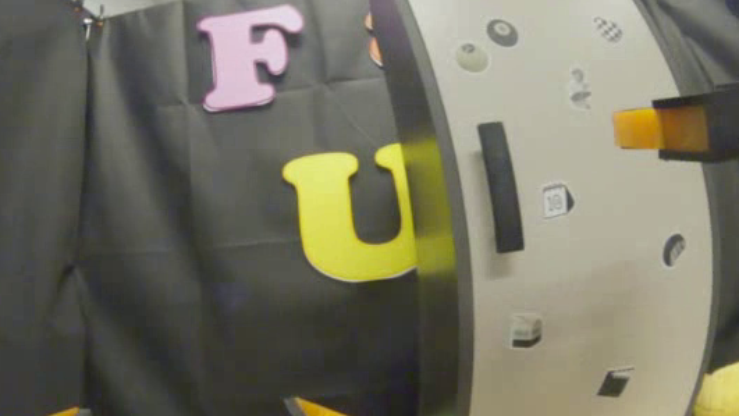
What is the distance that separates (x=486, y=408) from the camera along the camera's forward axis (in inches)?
18.35

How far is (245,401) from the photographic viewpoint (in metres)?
0.920

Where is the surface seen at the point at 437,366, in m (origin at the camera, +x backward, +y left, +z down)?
(-0.619, -0.118, 0.256)

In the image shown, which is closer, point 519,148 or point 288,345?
point 519,148

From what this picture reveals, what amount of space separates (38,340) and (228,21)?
1082mm

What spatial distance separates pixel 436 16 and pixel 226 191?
26.62 inches

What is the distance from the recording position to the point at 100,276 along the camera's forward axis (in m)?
0.893

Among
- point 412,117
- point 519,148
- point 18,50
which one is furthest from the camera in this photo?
point 18,50

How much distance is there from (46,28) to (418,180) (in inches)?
42.26

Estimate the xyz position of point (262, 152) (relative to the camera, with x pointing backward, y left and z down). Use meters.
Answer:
(-1.030, 0.253, -0.151)

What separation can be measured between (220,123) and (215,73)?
0.573 feet

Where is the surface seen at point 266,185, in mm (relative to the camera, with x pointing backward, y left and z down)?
(-1008, 238, -58)

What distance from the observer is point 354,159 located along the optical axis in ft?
3.375

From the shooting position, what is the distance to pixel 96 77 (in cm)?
103.5

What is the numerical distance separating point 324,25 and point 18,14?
2.764 feet

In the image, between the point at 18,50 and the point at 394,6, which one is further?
the point at 18,50

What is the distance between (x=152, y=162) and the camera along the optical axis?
989 millimetres

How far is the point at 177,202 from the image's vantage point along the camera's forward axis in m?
0.974

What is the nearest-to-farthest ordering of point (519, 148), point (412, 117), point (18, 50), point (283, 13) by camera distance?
point (519, 148), point (412, 117), point (18, 50), point (283, 13)

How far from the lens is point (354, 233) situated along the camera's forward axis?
0.982 metres

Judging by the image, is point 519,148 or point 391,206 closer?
point 519,148

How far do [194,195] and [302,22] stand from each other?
0.632 metres

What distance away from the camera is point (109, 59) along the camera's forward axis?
1054 millimetres
